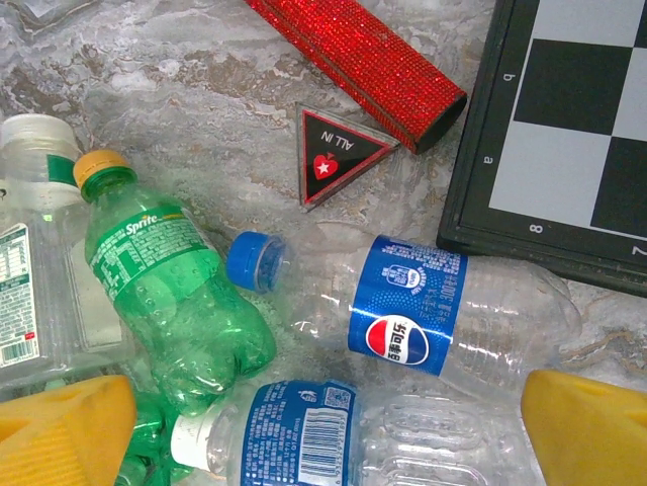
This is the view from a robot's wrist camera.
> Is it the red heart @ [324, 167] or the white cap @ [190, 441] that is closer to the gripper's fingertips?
the white cap
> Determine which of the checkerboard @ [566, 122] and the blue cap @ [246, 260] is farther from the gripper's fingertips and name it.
the checkerboard
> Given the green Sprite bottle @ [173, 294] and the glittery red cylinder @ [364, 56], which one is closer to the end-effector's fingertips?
the green Sprite bottle
